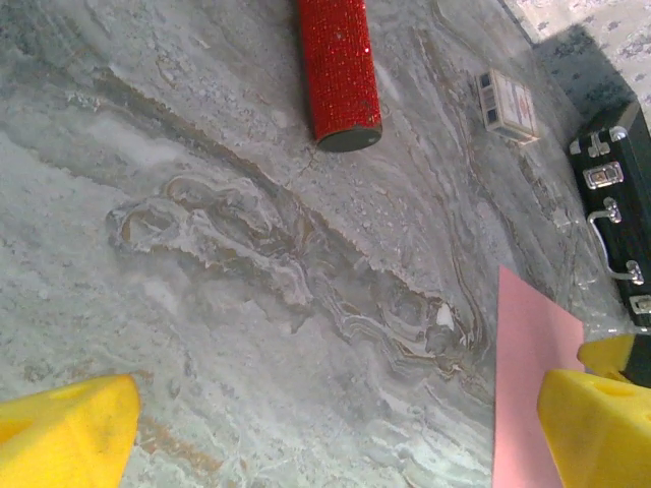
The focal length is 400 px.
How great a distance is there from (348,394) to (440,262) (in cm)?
12.9

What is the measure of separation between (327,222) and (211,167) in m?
0.073

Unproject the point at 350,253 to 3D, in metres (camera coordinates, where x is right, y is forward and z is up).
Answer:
(0.012, 0.239, -0.005)

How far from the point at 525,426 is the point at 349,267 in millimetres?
234

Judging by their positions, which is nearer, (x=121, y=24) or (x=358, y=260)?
(x=121, y=24)

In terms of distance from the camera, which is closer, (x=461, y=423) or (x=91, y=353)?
(x=91, y=353)

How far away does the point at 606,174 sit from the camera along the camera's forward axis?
509 millimetres

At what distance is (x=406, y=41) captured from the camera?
32.7cm

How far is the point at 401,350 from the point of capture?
0.832ft

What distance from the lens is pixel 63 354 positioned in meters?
0.139

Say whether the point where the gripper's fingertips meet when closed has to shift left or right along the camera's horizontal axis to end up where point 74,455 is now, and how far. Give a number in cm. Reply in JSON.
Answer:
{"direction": "left", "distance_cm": 4.8}

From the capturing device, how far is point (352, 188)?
0.251m

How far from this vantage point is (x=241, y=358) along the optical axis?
182 millimetres

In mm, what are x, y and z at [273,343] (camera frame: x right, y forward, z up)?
(-28, 194, -48)

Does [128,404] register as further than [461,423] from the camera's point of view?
No

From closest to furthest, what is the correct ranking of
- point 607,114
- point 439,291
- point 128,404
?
point 128,404, point 439,291, point 607,114

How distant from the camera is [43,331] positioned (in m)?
0.137

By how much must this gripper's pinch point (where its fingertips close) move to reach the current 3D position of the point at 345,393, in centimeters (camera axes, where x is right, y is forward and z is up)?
(0.7, 12.5, -4.7)

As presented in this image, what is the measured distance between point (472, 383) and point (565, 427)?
0.759ft

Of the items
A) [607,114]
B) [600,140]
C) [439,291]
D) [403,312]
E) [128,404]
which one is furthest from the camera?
[607,114]

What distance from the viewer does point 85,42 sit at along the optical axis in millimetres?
163

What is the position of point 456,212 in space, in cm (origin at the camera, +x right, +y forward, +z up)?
(10.3, 32.7, 2.6)

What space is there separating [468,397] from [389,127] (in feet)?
0.675

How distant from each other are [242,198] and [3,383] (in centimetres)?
11.6

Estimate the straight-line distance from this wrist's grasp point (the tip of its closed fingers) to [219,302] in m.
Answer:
0.102

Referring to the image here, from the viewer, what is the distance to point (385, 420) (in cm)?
23.3

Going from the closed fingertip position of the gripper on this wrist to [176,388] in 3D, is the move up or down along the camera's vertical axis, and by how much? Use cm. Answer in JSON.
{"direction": "down", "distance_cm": 2.4}
